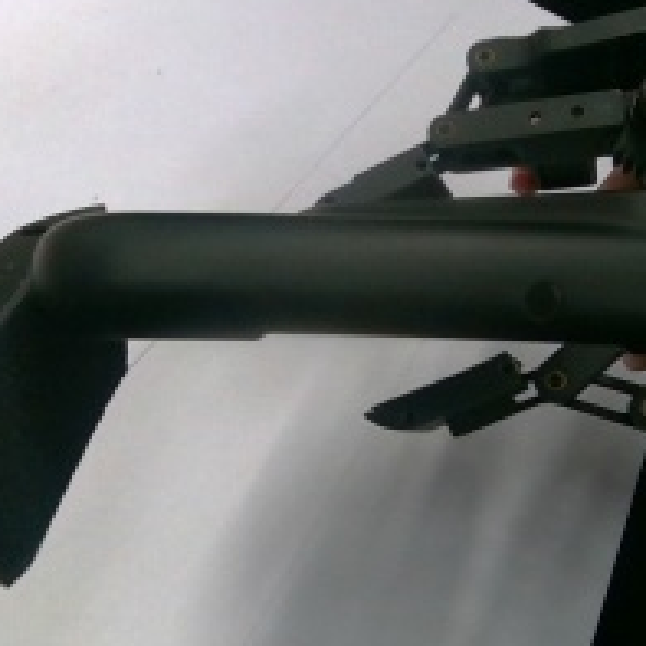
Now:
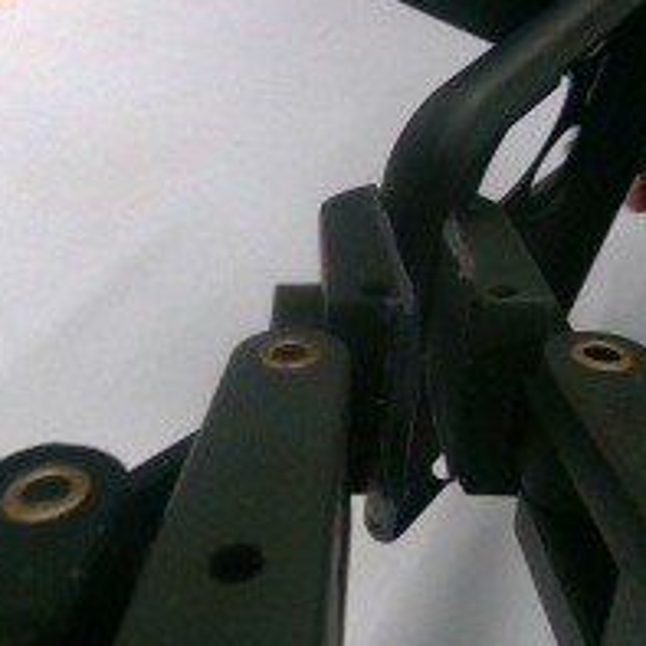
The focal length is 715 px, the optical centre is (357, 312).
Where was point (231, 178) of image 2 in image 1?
[142, 112]
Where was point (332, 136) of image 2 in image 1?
[267, 66]
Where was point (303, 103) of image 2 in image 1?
[236, 26]
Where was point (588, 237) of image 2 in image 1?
moved
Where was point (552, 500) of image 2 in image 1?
on the gripper
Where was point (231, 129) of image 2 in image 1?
[148, 54]
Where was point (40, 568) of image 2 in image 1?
on the gripper
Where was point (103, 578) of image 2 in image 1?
on the gripper
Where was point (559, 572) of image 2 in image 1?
on the gripper
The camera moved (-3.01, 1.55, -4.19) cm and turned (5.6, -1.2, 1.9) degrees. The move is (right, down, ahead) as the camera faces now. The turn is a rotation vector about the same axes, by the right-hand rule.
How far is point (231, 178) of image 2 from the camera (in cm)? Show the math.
Match in image 1: (142, 112)
Lens distortion: small
With the camera's turn undone = (142, 112) rotated by (-5.6, 1.2, -1.9) degrees = (157, 193)
Shift in x = 157 - 231 = -74 px
Pixels from centre = 157 - 357 = -200 px
Depth = (focal length × move right - pixels from centre × move ahead) / shift = (715 × (-3.01) - (-200) × (-4.19)) / (-74) = (-2152.15 - 838) / (-74) = -2990.15 / (-74) = 40.4 cm
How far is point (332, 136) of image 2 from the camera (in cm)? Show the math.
Match in image 1: (267, 66)
Lens distortion: small
With the camera's turn undone = (267, 66) rotated by (-5.6, 1.2, -1.9) degrees = (278, 145)
Shift in x = 278 - 332 = -54 px
Pixels from centre = 278 - 357 = -79 px
Depth = (focal length × move right - pixels from centre × move ahead) / shift = (715 × (-3.01) - (-79) × (-4.19)) / (-54) = (-2152.15 - 331.01) / (-54) = -2483.16 / (-54) = 46.0 cm
